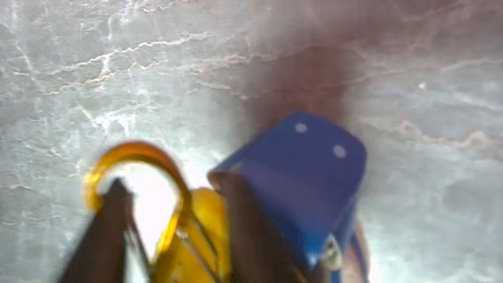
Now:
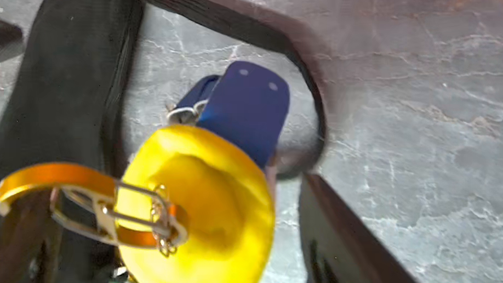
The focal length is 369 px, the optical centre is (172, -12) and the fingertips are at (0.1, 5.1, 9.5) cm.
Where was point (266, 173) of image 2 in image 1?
out of view
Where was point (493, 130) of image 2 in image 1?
[498, 151]
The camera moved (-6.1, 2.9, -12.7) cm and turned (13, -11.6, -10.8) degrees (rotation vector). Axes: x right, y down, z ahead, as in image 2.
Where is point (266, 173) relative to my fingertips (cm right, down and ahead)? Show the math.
In image 1: out of view, so can't triangulate
Depth ≈ 14.6 cm
Right of the camera ≈ 3.7 cm
Down from the camera ≈ 6.8 cm
Offset = (right, down, depth) − fingertips = (3.7, 6.8, 14.6) − (0.1, 5.1, 9.5) = (3.6, 1.7, 5.1) cm
Would closing now pinch that exact spot? no
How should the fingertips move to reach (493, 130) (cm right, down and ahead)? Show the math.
In image 1: (498, 151)
Lens distortion: small
Without the rotation = (498, 151) rotated by (-13, 11.6, 10.8) degrees = (687, 432)
Parallax in y = 432 − 130 = 302 px
Pixels from centre = 432 − (-12) = 444 px
Depth = (focal length × move down − pixels from centre × move ahead) / parallax = (369 × 2.9 − 444 × (-12.7)) / 302 = (1070.1 − (-5638.8)) / 302 = 6708.9 / 302 = 22.2 cm
Right of the camera ≈ 19.4 cm
Down from the camera ≈ 8.0 cm
Offset = (right, down, depth) − fingertips = (19.4, 8.0, 22.2) − (0.1, 5.1, 9.5) = (19.3, 2.9, 12.7) cm
Would closing now pinch that exact spot? no
